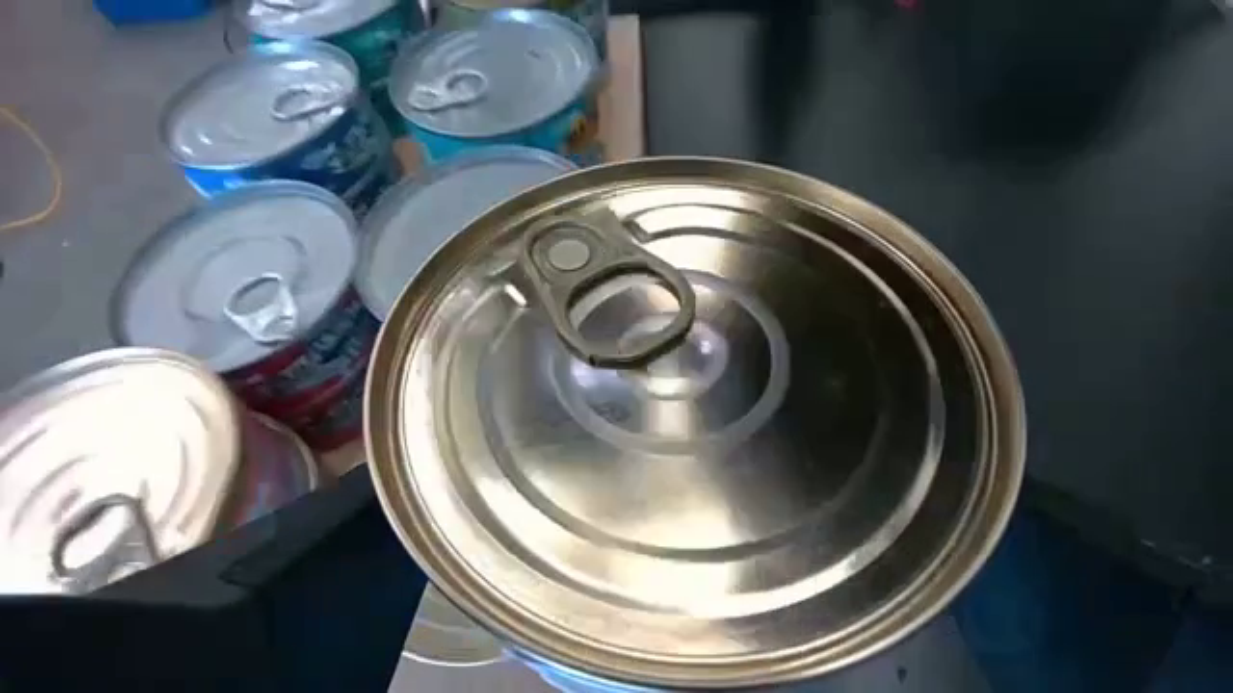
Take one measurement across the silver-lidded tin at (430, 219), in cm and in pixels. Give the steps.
True span ≈ 7.4 cm
Edge pixels: (357, 277), (522, 148)
Apparent span = √((522 - 357)² + (277 - 148)²) = 209 px
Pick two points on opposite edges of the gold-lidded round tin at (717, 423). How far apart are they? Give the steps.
True span ≈ 8.7 cm
Edge pixels: (367, 423), (1023, 423)
Apparent span = 1023 - 367 = 656 px
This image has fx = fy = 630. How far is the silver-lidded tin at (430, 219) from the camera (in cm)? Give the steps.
Depth = focal length · true span / apparent span = 630 · 7.4 / 209 = 22.3 cm
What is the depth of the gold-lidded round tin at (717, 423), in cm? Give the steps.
Depth = focal length · true span / apparent span = 630 · 8.7 / 656 = 8.4 cm
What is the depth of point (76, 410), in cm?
16.4
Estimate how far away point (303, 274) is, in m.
0.208
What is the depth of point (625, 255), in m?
0.096
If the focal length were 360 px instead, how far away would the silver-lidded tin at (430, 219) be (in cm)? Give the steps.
Depth = focal length · true span / apparent span = 360 · 7.4 / 209 = 12.7 cm
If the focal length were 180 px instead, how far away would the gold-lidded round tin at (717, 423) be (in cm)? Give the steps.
Depth = focal length · true span / apparent span = 180 · 8.7 / 656 = 2.4 cm
